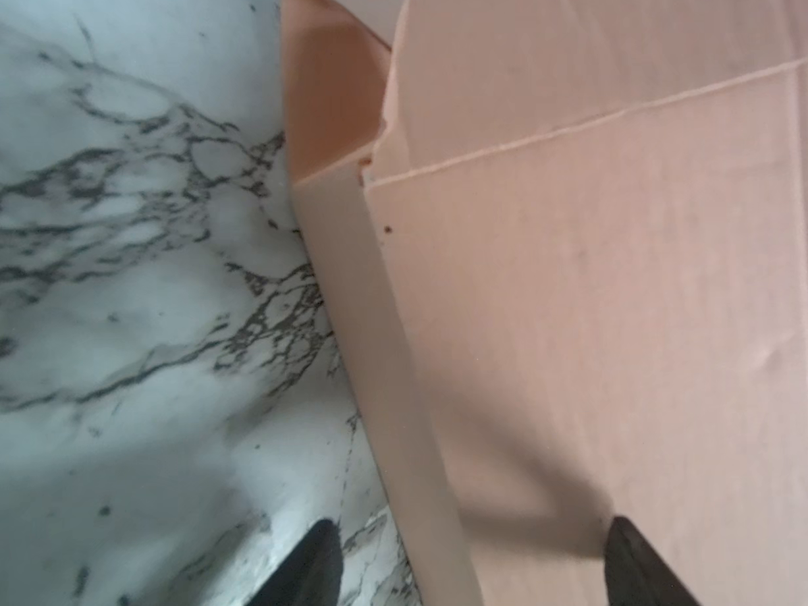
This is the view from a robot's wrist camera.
Q1. Project the fingertip-to-cardboard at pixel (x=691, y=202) vector onto the approach axis: how long is it?
A1. 1.3 cm

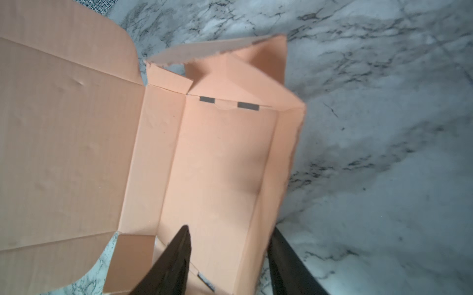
Q2. Project the fingertip-to-cardboard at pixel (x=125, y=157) vector onto the approach axis: how long is it?
A. 9.6 cm B. 5.5 cm C. 16.9 cm
A2. B. 5.5 cm

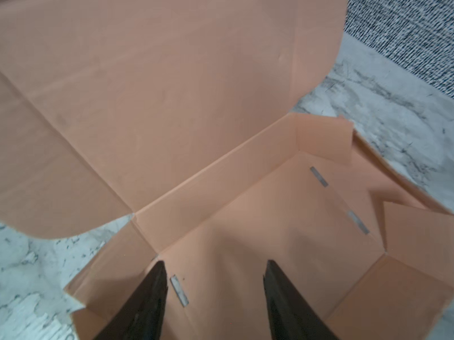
Q3. Project the fingertip-to-box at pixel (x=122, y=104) vector onto the approach axis: how long is it?
A. 1.8 cm B. 3.0 cm
A3. A. 1.8 cm

